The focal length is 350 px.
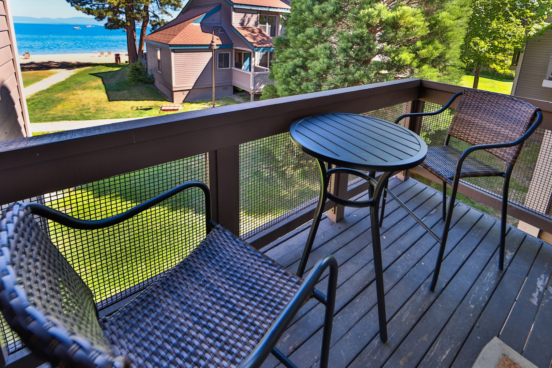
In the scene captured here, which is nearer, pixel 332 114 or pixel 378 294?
pixel 378 294

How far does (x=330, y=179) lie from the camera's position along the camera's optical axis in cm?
224

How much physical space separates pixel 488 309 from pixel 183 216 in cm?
151

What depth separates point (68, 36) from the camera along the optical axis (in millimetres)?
49344

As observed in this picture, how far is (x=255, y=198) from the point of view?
1.77m

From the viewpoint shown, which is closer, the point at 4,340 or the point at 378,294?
the point at 4,340

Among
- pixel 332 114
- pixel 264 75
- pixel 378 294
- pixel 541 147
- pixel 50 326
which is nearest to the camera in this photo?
pixel 50 326

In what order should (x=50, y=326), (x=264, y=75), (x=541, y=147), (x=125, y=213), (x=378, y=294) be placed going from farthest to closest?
1. (x=264, y=75)
2. (x=541, y=147)
3. (x=378, y=294)
4. (x=125, y=213)
5. (x=50, y=326)

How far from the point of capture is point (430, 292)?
1781 millimetres

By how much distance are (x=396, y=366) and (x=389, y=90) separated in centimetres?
162

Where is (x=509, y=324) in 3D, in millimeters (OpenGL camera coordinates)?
(1077, -649, -1614)

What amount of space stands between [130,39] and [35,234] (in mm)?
21773

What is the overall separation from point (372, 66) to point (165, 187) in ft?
27.4

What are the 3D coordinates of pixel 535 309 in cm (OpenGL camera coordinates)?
(127, -61, -171)

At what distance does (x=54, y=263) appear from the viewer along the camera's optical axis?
2.15 feet

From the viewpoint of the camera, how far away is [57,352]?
43cm

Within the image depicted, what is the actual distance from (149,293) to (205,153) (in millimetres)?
611

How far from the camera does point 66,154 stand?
1.02m

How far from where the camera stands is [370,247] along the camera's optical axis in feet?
6.91

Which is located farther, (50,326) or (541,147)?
(541,147)

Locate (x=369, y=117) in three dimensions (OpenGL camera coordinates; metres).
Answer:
(0.51, 0.36, -1.91)

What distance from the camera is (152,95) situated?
52.4ft

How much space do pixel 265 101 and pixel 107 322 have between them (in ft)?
3.66
